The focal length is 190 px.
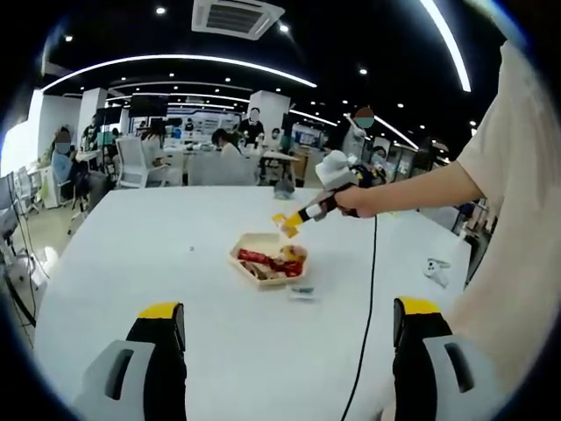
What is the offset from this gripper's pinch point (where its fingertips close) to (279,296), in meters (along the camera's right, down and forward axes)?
(-0.011, 0.129, 0.272)

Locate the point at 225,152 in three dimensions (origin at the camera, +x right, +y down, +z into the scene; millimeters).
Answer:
(-732, -795, 2110)

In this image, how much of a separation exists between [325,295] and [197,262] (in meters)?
0.334

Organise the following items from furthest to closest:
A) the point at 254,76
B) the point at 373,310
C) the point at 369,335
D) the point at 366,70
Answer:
the point at 254,76 → the point at 366,70 → the point at 373,310 → the point at 369,335

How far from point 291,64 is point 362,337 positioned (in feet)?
14.996

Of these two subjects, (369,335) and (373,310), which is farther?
(373,310)

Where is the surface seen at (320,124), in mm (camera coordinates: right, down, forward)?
(1105, -2888, 5278)

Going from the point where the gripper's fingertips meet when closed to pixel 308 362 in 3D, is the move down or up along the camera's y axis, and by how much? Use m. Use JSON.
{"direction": "down", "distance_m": 0.205}

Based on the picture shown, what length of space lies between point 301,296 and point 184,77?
19.542 feet

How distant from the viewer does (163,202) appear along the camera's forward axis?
27.74 inches

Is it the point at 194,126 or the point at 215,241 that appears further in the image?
the point at 194,126

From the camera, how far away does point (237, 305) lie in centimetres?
34.7

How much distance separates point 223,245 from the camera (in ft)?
1.742

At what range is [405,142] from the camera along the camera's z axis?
4.614 metres

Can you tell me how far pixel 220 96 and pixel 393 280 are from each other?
21.175 ft

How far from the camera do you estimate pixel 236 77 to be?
4.024 metres

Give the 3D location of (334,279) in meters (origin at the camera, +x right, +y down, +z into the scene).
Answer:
(0.136, 0.173, 0.483)

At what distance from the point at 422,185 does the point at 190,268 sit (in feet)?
1.788

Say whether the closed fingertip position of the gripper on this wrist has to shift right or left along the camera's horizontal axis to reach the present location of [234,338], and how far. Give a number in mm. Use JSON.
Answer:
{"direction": "left", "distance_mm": 88}

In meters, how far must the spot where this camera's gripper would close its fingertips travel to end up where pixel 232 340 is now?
0.240

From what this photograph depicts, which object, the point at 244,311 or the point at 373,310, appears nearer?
the point at 244,311

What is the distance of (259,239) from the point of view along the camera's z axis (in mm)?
561

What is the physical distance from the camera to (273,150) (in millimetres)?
3804

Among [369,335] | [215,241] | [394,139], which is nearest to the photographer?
[369,335]

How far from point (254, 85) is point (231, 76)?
785 mm

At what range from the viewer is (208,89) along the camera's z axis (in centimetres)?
459.5

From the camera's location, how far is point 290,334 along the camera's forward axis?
30.5 centimetres
